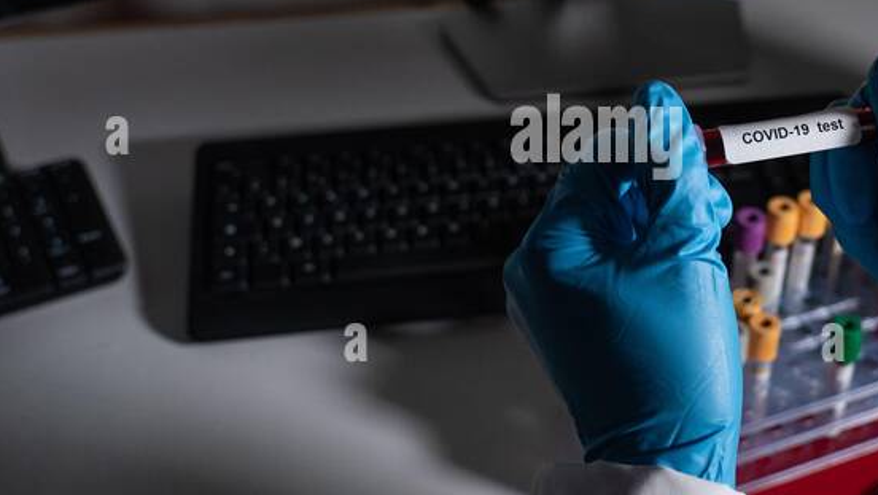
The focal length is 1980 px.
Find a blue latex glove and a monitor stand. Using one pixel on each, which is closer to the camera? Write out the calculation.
Blue latex glove: at (637, 306), depth ≈ 96.0 cm
Monitor stand: at (597, 35), depth ≈ 135.7 cm
Depths: 96.0 < 135.7
Answer: blue latex glove
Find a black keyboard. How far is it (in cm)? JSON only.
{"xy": [380, 226], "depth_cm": 115.7}
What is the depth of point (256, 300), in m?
1.118
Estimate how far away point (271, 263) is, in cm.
113.5
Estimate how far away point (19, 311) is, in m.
1.125
